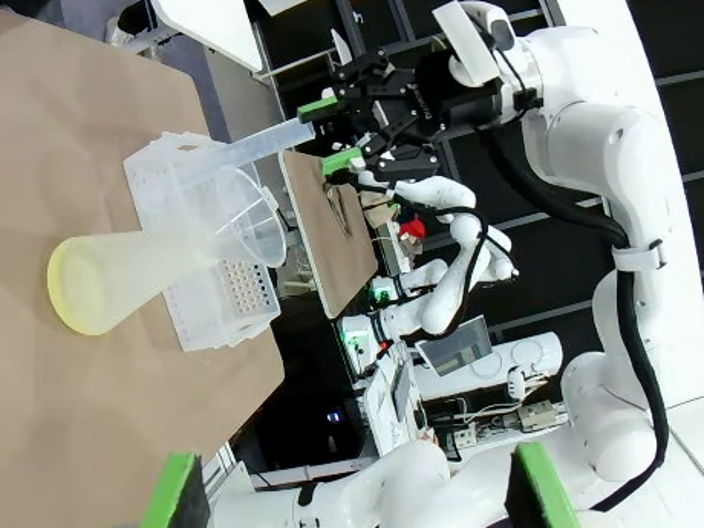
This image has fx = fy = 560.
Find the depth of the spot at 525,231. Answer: about 447 cm
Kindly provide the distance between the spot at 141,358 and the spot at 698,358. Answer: about 466 cm
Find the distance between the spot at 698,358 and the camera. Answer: about 397 cm
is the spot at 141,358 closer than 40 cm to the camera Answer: no
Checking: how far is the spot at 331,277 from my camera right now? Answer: about 202 cm
